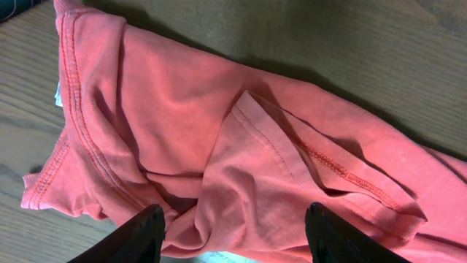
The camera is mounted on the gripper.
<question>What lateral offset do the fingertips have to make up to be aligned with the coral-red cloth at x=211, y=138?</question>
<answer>1.7 centimeters to the left</answer>
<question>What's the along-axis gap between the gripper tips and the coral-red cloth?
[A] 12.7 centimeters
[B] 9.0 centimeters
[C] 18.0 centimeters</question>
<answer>B</answer>
